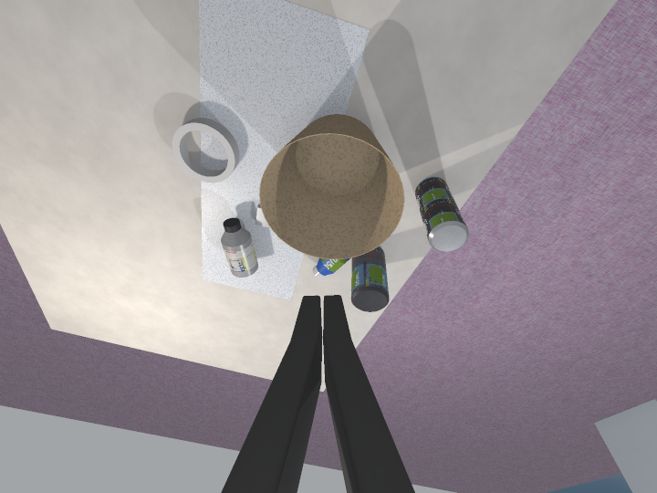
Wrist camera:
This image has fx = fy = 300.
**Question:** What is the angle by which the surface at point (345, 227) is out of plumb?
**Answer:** 9°

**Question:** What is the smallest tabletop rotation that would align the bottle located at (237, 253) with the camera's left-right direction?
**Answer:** 88°

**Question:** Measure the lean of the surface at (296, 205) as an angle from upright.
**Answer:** 9°

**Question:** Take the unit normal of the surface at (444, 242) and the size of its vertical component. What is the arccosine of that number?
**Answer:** 0°

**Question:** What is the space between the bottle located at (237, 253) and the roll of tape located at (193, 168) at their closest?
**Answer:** 8 centimeters

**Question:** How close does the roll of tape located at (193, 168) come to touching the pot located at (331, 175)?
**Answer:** 9 centimeters

